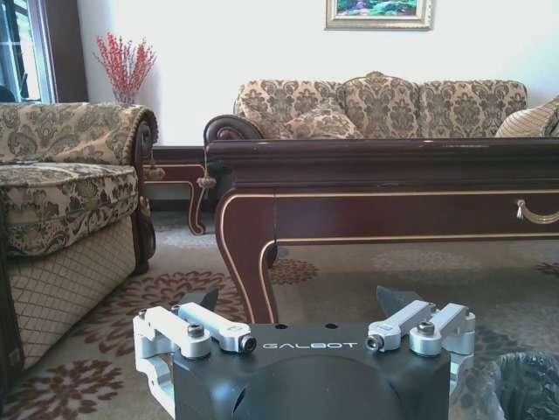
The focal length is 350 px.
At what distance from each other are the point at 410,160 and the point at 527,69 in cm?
278.3

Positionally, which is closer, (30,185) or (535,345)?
(30,185)

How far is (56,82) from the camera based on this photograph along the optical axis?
2183 mm

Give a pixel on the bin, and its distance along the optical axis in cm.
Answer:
[524,385], 37.3 cm

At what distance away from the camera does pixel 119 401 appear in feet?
2.249

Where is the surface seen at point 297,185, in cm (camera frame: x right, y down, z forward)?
(3.1, -5.9, 67.1)

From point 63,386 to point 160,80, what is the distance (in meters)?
2.346

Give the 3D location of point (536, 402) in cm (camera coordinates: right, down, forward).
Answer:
(27.3, 20.0, 36.6)

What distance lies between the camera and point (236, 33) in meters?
2.527

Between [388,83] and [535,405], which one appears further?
[388,83]

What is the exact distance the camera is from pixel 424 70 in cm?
262.3

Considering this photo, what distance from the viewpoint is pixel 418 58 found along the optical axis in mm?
2604

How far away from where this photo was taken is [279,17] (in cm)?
251.4

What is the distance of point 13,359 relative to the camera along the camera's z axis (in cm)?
66.1

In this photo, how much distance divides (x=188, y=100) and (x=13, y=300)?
2.215 meters

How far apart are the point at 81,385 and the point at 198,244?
108.0cm

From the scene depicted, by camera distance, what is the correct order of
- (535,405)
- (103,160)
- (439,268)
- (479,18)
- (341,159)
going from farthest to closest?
(479,18) → (439,268) → (103,160) → (341,159) → (535,405)

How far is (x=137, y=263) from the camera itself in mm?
1320
